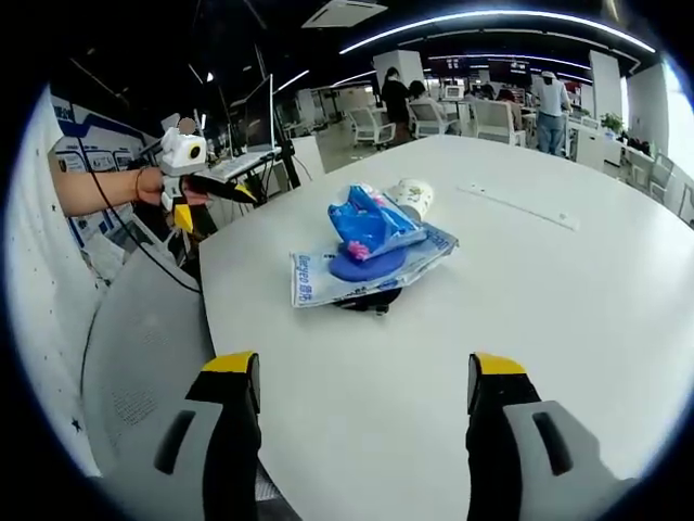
From the strip at (x=516, y=204), how far is point (x=284, y=249)? A rough figure will do. Answer: 19 inches
Next: the strip at (x=516, y=204) or point (x=180, y=297), which is closer to the camera? Answer: point (x=180, y=297)
Distance of point (x=284, y=249) from the lens? A rough figure will do. Answer: 17 inches
distance from camera to point (x=171, y=183)? A rough figure will do. Answer: 11 inches
Would point (x=373, y=220) be farther from the viewpoint than point (x=246, y=414)? True or false? Answer: true
Is the gap between the camera and point (x=345, y=380) smaller than 12 inches? True or false? Answer: true
